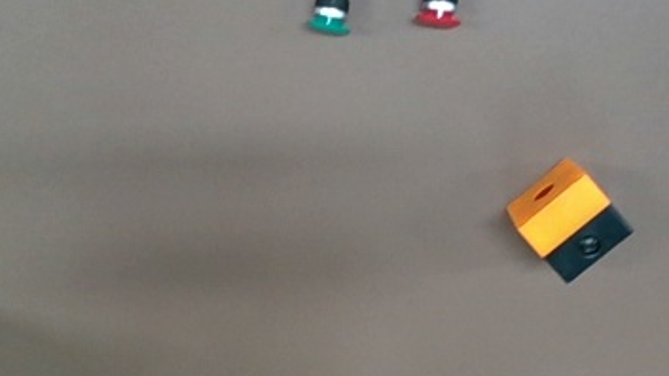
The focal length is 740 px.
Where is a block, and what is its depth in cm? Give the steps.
Location: (565, 217)
Edges: (537, 183), (600, 259)
Span in the image = sqrt((600 - 537)^2 + (259 - 183)^2) = 99 px
Real span: about 8.5 cm
Depth = focal length * real span / span in the image = 740 * 8.5 / 99 = 63.5 cm
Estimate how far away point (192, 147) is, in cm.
67.9
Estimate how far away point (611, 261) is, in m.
0.69
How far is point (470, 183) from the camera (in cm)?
67.5
